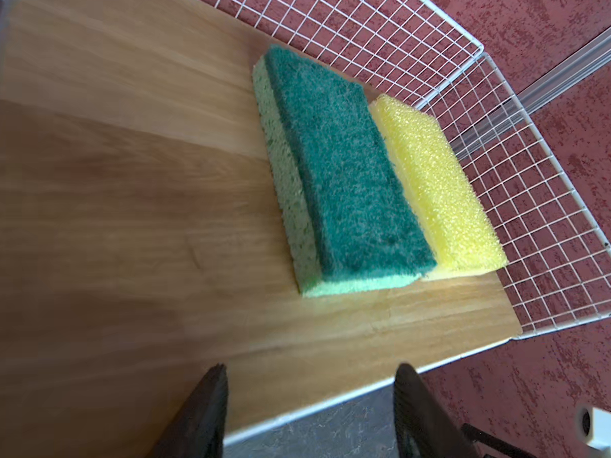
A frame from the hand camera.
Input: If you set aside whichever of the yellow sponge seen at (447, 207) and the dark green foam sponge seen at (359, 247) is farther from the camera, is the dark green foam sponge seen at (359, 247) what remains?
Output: yes
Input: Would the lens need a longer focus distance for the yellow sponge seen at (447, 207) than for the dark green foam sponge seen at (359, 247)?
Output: yes
